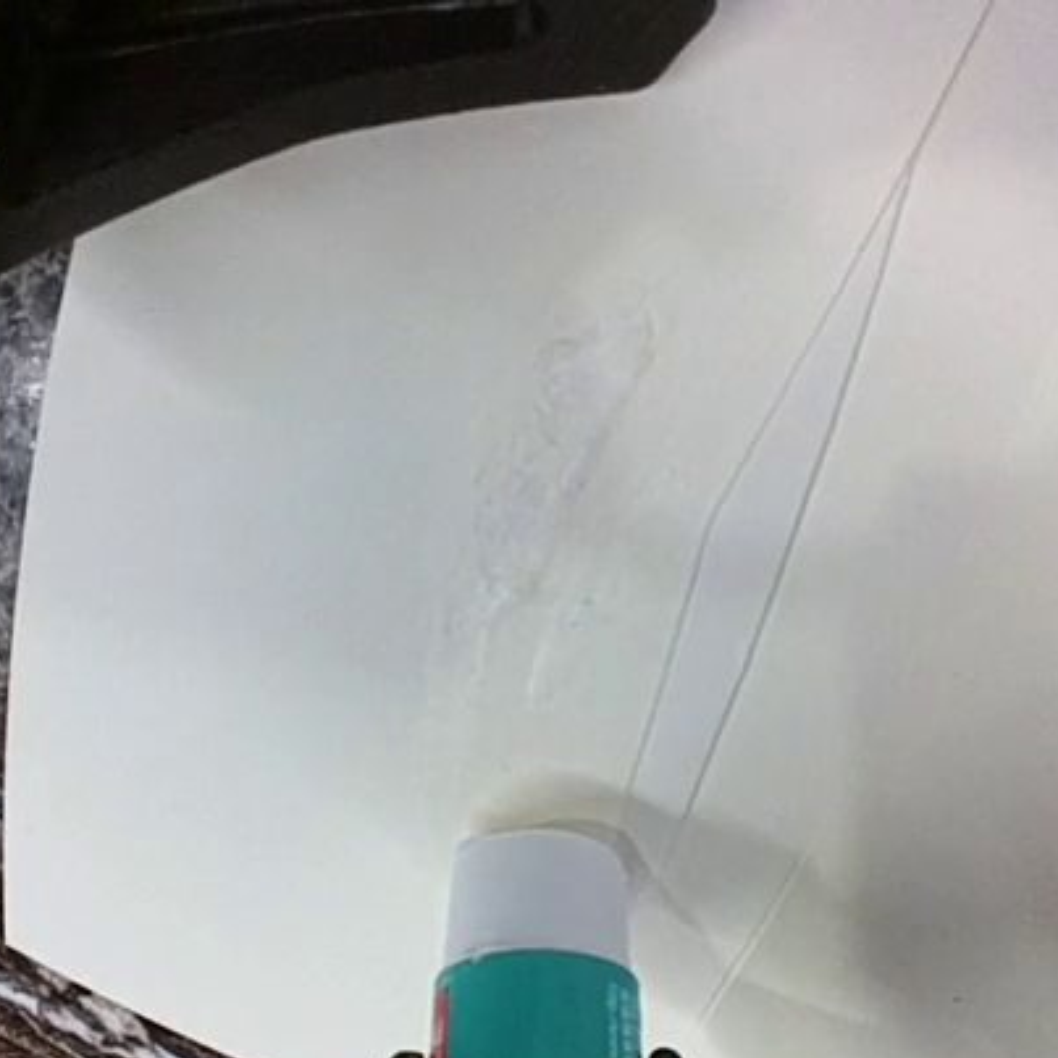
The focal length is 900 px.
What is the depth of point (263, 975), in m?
0.128
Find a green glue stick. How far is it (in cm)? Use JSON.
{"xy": [539, 996], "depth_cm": 8.5}
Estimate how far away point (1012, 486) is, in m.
0.087
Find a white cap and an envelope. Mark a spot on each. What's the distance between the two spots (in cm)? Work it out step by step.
White cap: pixel (529, 891), depth ≈ 9.4 cm
Envelope: pixel (820, 471), depth ≈ 9.0 cm
Offset in the image plane ≈ 5.4 cm
Depth offset = 9.4 − 9.0 = 0.4 cm
Total distance = √(offset in the image plane² + depth offset²) = √(5.4² + 0.4²) = 5.4 cm
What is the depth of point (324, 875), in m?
0.119
